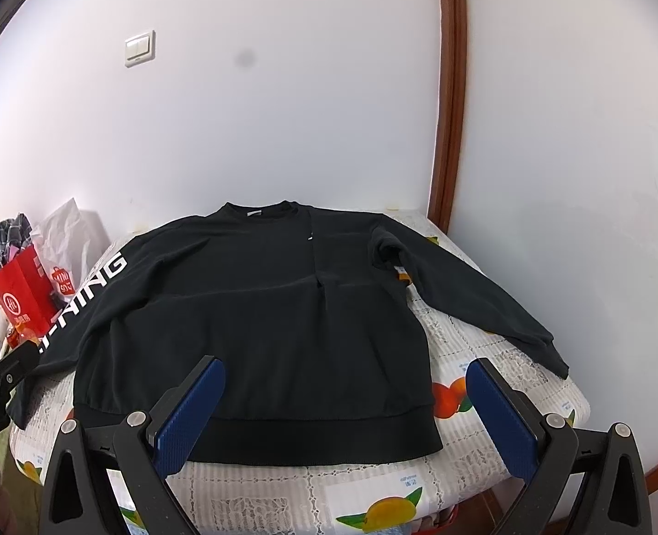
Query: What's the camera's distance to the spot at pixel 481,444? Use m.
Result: Around 0.238 m.
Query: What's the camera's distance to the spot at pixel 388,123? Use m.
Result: Around 0.682 m.
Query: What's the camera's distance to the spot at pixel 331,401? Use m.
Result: Around 0.301 m.
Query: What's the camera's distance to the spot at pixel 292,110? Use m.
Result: Around 0.632 m.
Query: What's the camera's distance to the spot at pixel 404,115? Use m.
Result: Around 0.672 m.
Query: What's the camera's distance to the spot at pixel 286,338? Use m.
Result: Around 0.380 m.
